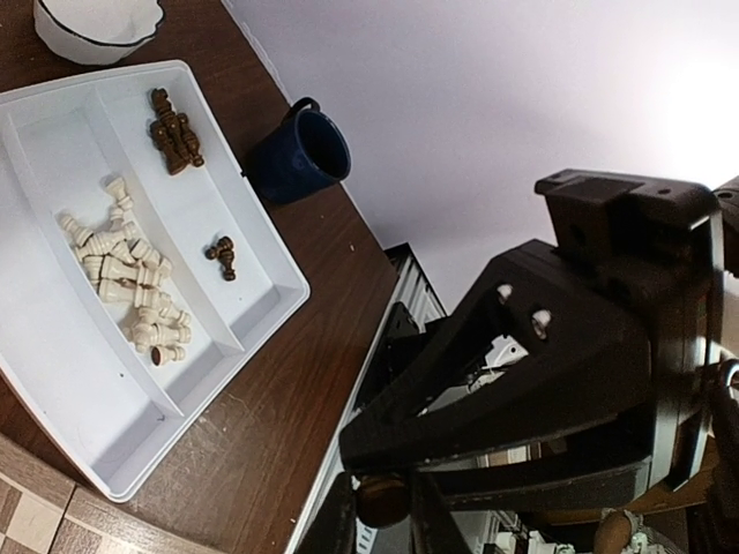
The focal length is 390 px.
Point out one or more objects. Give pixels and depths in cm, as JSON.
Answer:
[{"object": "white bowl", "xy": [98, 29], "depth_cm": 25.1}]

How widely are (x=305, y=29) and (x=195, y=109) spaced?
0.900 feet

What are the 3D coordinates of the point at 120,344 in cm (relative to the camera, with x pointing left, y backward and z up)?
(17.9, -22.6, -4.0)

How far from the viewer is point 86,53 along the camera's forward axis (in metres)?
0.227

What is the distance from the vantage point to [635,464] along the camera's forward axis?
0.078 m

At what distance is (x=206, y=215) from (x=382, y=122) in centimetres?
32.3

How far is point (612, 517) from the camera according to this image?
2.398 feet

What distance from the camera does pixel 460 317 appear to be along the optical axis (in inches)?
4.54

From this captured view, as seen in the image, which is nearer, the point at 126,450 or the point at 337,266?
the point at 126,450

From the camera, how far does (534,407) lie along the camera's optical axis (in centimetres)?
7.7

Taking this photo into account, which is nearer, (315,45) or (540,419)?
(540,419)

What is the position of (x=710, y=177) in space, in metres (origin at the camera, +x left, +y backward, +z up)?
(-0.522, -0.442, 0.174)

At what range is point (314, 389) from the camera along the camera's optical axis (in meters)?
0.411

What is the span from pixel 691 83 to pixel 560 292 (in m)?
0.566

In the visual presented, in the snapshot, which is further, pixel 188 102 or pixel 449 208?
pixel 449 208

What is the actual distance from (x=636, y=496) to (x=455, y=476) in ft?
0.181

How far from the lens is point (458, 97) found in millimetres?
499

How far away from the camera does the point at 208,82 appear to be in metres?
0.378
